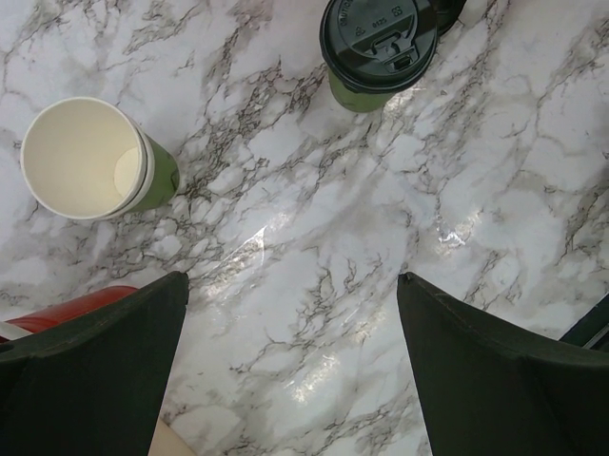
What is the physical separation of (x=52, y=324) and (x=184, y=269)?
5.87 inches

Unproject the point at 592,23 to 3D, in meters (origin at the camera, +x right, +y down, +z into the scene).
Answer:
(0.297, -0.219, 0.386)

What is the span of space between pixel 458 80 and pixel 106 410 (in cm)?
41.6

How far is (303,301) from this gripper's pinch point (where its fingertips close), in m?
0.251

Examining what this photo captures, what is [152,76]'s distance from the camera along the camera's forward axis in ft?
1.279

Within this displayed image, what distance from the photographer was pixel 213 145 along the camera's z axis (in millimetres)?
391

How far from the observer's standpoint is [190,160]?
0.392 metres

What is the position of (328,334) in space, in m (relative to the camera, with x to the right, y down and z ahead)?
(0.023, 0.108, 0.394)

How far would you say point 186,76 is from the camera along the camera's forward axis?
390 millimetres

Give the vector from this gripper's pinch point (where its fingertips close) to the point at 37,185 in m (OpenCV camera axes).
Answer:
(-0.191, -0.053, 0.121)

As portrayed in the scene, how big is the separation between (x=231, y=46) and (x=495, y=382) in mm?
405

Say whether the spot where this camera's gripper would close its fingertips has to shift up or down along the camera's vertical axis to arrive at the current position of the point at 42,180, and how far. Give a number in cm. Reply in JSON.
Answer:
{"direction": "up", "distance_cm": 5.7}

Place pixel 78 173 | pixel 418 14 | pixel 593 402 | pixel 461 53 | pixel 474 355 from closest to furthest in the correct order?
pixel 593 402, pixel 474 355, pixel 418 14, pixel 78 173, pixel 461 53

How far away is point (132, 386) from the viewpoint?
4.05 inches

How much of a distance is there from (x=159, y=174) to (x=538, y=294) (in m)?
0.395

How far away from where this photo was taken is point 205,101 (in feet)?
1.279

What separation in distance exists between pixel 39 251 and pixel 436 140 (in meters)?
0.438

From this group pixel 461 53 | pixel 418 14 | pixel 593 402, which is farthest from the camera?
pixel 461 53

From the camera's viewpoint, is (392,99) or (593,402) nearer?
(593,402)

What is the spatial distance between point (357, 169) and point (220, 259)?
0.172m

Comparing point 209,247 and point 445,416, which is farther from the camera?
point 209,247

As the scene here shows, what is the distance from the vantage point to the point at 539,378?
5.9 cm

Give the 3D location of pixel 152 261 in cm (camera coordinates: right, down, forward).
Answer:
(-16.4, 3.1, 39.4)

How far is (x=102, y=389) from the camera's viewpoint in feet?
0.289

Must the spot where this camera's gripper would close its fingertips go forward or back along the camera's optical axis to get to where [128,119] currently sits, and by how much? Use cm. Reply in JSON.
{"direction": "forward", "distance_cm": 11.9}

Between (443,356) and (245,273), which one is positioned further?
(245,273)

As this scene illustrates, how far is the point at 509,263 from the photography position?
15.42 inches
